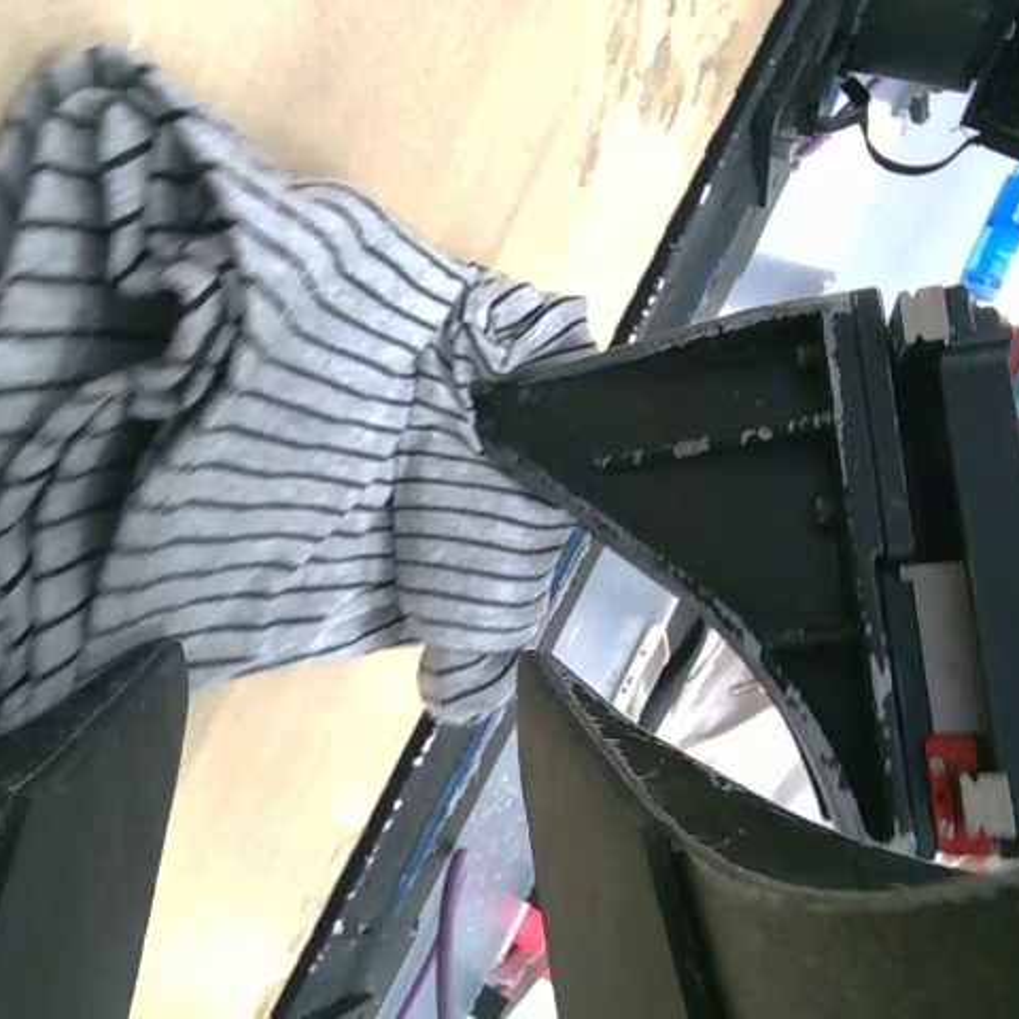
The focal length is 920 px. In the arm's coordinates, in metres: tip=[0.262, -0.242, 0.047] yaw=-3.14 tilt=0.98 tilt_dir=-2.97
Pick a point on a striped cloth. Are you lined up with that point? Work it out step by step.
Striped cloth: at (160, 455)
Spot straight below the gripper: (221, 596)
Gap right in the image ~ -0.007 m
Gap up in the image ~ 0.034 m
Image right, in the arm's axes = (cos(yaw), sin(yaw)) = (cos(-3.14), sin(-3.14)) = (-1.000, -0.002)
Image up, in the arm's axes = (-sin(yaw), cos(yaw)) = (0.002, -1.000)
Move = gap right * image right + gap up * image up = -0.007 * (-1.000, -0.002) + 0.034 * (0.002, -1.000) = (0.007, -0.034) m
Target = tip + move = (0.262, -0.242) + (0.007, -0.034) = (0.269, -0.276) m
Distance to move = sqrt(0.007**2 + (-0.034)**2) = 0.035 m
Lined up (within 0.02 m)? 0.035 >= 0.02, so no
